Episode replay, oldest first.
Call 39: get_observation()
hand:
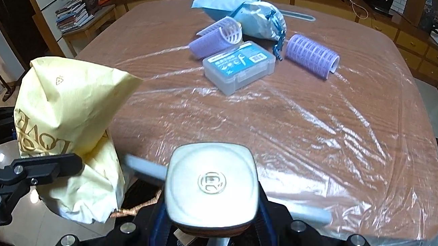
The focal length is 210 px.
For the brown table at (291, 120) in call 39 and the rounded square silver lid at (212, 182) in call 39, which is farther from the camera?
The brown table
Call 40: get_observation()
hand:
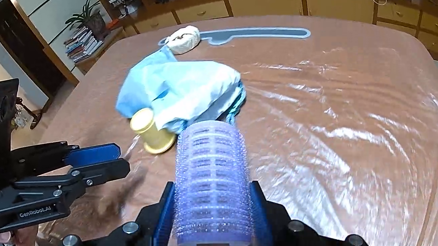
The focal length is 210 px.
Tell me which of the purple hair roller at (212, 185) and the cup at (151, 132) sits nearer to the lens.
The purple hair roller
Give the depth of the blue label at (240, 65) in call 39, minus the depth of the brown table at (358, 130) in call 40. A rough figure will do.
75 millimeters
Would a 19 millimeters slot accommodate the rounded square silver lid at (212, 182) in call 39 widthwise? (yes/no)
No
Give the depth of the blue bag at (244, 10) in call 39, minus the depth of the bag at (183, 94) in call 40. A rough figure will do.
73 millimeters
